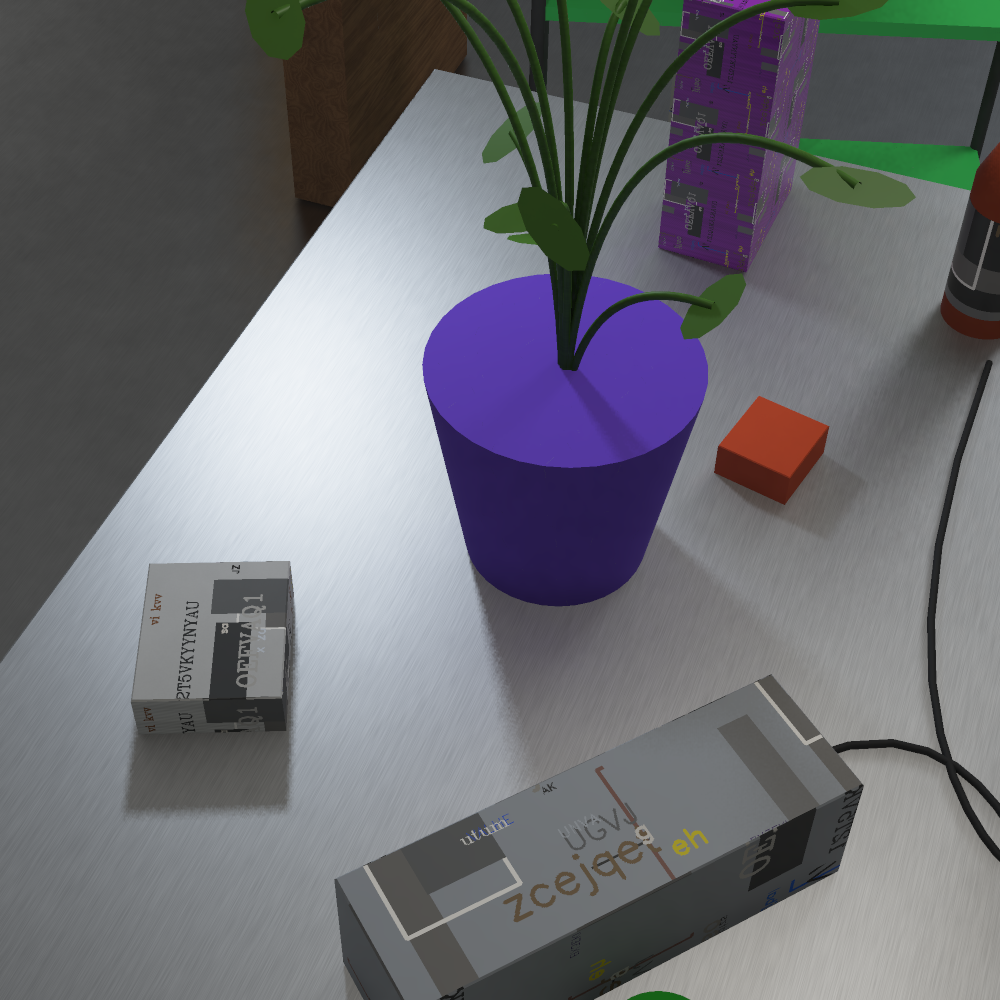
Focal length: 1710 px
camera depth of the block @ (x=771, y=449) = 94.2 centimeters
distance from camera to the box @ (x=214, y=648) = 83.5 centimeters
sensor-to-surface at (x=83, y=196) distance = 223.1 centimeters
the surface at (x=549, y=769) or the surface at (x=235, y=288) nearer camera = the surface at (x=549, y=769)
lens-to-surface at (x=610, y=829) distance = 71.7 centimeters
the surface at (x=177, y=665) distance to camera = 82.7 centimeters
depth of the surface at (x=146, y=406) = 196.4 centimeters
